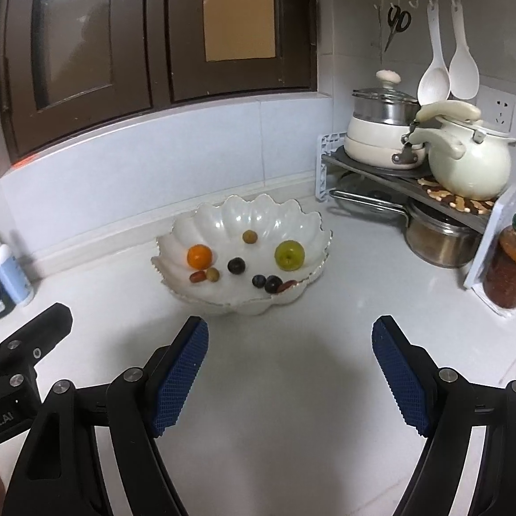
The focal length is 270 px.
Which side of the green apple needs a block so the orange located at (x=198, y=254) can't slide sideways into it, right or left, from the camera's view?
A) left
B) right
A
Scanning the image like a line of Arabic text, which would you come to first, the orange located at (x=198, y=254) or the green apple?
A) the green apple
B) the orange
A
